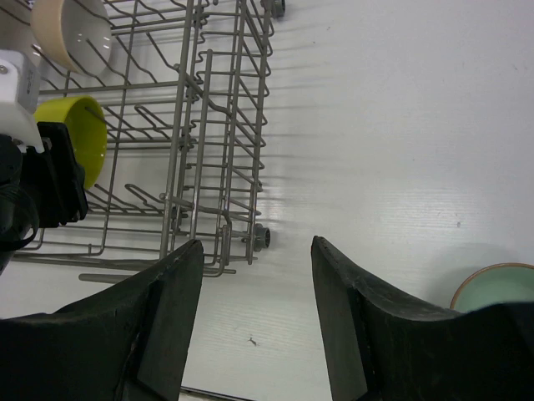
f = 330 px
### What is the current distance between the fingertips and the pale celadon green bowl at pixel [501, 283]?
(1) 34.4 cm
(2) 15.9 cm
(1)

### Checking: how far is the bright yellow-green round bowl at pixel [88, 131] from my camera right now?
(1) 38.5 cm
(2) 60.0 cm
(1)

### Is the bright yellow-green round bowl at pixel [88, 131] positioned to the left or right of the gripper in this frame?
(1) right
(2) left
(2)

